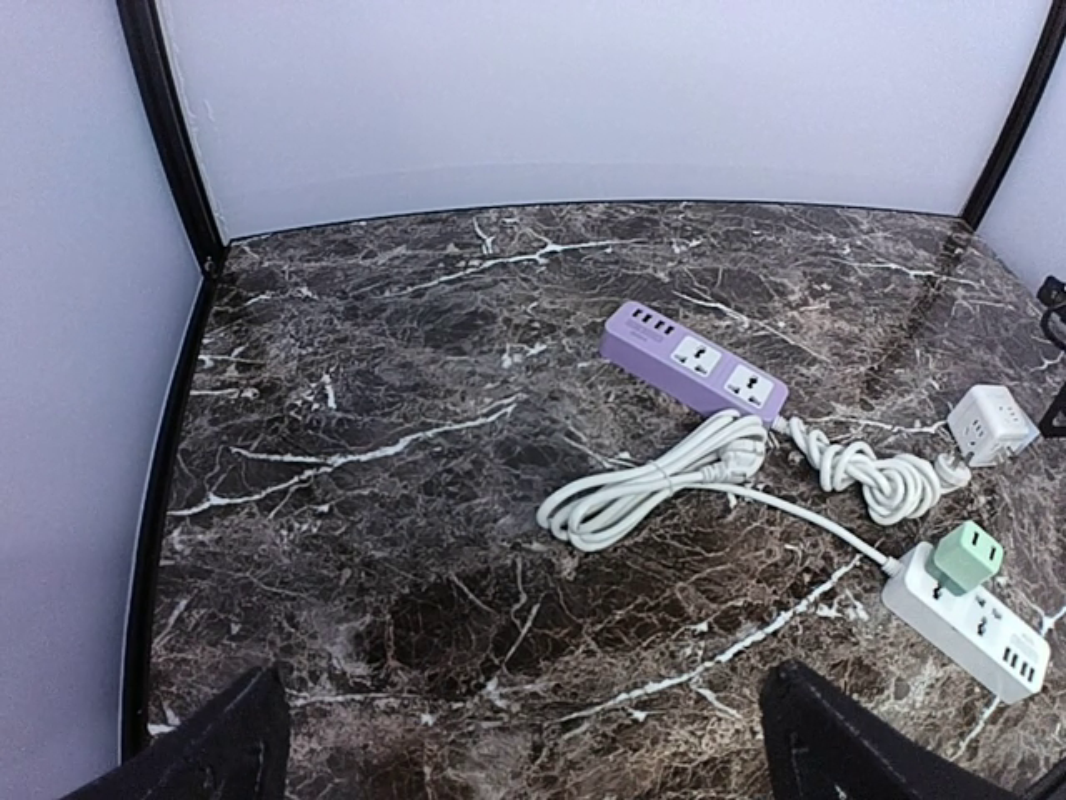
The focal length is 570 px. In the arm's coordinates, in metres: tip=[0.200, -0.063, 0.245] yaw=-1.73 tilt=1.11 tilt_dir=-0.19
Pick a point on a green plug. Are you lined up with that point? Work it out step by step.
Green plug: pixel (968, 557)
Where the gripper would land if it went straight down: (507, 769)
Offset right in the image ≈ 0.303 m
Offset up in the image ≈ 0.084 m
Image right, in the arm's axes = (cos(yaw), sin(yaw)) = (cos(-1.73), sin(-1.73)) = (-0.159, -0.987)
Image up, in the arm's axes = (-sin(yaw), cos(yaw)) = (0.987, -0.159)
Move = offset right × image right + offset up × image up = 0.303 × (-0.159, -0.987) + 0.084 × (0.987, -0.159) = (0.035, -0.312) m
Target = tip + move = (0.200, -0.063) + (0.035, -0.312) = (0.235, -0.375) m
Length of the move = √(0.035² + (-0.312)²) = 0.314 m
Lined up (within 0.02 m)? 0.314 ≥ 0.02, so no
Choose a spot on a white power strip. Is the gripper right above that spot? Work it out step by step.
White power strip: pixel (971, 625)
Where the gripper would land if it went straight down: (507, 769)
Offset right in the image ≈ 0.327 m
Offset up in the image ≈ 0.045 m
Image right, in the arm's axes = (cos(yaw), sin(yaw)) = (cos(-1.73), sin(-1.73)) = (-0.159, -0.987)
Image up, in the arm's axes = (-sin(yaw), cos(yaw)) = (0.987, -0.159)
Move = offset right × image right + offset up × image up = 0.327 × (-0.159, -0.987) + 0.045 × (0.987, -0.159) = (-0.008, -0.330) m
Target = tip + move = (0.200, -0.063) + (-0.008, -0.330) = (0.192, -0.393) m
Length of the move = √((-0.008)² + (-0.330)²) = 0.330 m
Lined up (within 0.02 m)? 0.330 ≥ 0.02, so no
